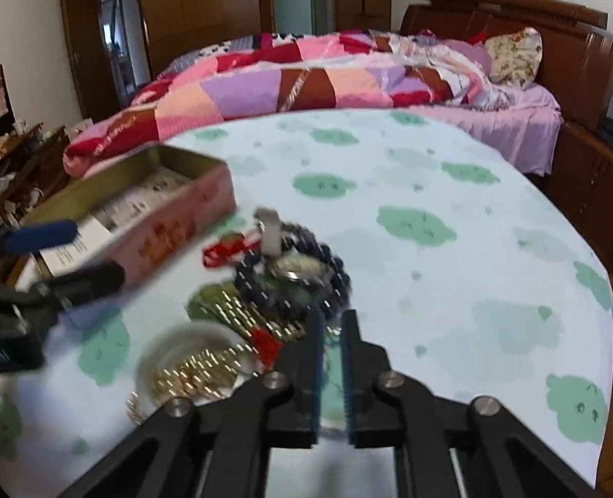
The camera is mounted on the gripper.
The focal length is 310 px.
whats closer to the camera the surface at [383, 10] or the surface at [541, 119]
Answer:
surface at [541, 119]
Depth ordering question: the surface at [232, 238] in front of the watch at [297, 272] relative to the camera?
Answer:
no
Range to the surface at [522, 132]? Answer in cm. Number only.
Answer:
95.6
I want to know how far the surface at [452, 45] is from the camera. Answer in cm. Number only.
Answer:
116.9
